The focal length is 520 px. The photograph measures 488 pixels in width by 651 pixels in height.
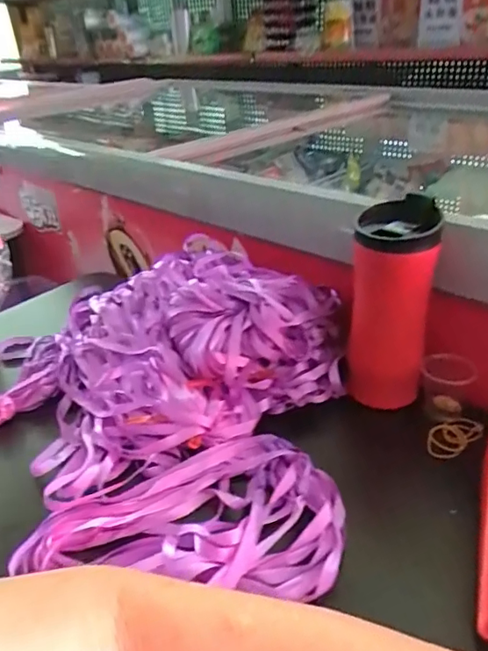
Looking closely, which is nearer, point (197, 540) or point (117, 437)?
point (197, 540)

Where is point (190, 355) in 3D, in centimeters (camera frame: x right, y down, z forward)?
(-5.3, 3.0, 51.5)

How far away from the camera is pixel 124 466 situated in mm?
481

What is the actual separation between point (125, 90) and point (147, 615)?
6.892 ft

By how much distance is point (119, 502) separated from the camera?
16.82 inches

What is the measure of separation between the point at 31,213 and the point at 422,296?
3.531 ft

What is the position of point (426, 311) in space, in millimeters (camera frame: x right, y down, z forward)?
(169, -13, 479)

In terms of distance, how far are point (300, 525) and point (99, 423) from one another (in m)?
0.23

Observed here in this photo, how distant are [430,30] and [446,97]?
3.808 ft

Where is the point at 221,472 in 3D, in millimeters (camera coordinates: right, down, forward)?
(-20, 128, 452)

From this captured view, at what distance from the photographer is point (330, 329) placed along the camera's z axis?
1.889 feet

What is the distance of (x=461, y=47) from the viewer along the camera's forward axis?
236.2 centimetres

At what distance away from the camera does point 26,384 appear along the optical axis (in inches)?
22.58

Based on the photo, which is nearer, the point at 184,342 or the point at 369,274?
the point at 369,274

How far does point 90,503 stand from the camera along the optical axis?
423 mm

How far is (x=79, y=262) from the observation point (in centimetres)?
124.1

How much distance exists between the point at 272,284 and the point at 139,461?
0.23 metres

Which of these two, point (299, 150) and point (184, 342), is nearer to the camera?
point (184, 342)

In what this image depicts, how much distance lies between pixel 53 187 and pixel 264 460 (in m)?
0.83

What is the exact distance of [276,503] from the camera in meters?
0.42

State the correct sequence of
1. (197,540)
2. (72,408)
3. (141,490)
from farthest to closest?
1. (72,408)
2. (141,490)
3. (197,540)

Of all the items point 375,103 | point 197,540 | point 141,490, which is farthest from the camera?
point 375,103

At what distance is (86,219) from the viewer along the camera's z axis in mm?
1101
